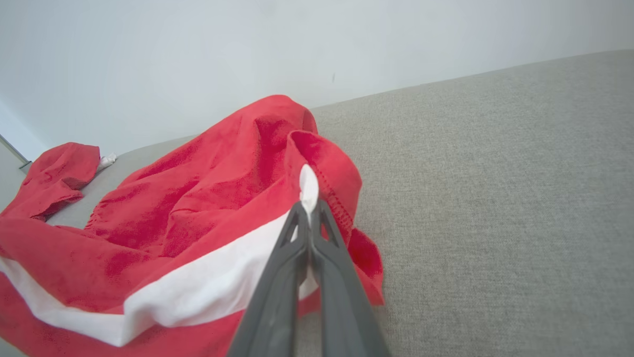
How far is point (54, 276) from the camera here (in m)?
0.173

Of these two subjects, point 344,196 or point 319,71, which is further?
point 319,71

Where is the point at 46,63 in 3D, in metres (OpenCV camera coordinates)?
(-0.773, -0.329, 0.735)

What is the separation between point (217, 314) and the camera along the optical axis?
13.1cm

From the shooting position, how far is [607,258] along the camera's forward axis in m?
0.129

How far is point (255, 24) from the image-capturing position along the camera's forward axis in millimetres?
567

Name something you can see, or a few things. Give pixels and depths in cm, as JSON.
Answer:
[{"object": "garment", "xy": [203, 202], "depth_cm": 21.0}]

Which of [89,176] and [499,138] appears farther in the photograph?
[89,176]

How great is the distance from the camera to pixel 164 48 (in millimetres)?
638

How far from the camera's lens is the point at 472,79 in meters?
0.352

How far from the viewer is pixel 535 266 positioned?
13.8 cm

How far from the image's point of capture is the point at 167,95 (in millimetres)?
711

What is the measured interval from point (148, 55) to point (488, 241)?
2.624 ft

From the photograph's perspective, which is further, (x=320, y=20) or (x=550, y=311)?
(x=320, y=20)

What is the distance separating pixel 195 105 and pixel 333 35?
402 millimetres

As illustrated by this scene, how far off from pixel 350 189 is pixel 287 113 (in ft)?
0.509

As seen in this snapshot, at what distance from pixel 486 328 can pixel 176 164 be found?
329mm

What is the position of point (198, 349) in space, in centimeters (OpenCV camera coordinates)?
(-6.6, 9.5, 13.5)
